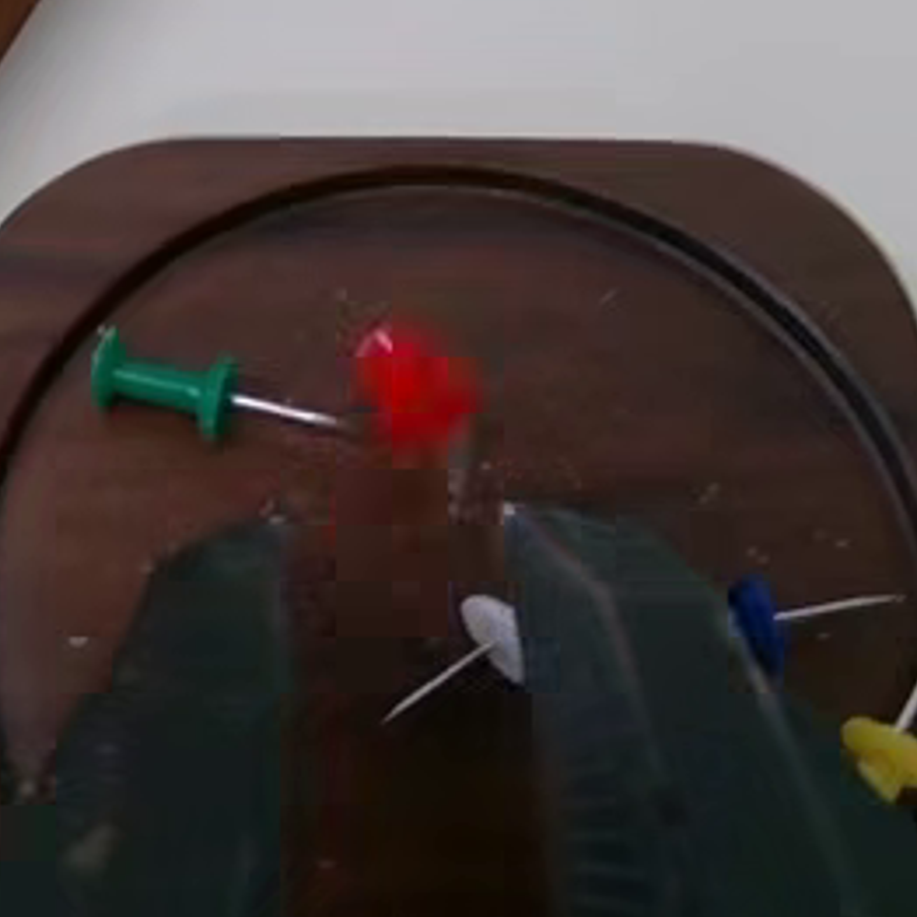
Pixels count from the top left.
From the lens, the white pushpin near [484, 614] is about 0.115 m away.
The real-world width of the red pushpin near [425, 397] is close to 0.012 m.
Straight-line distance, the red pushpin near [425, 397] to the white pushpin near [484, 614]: 0.020 m.
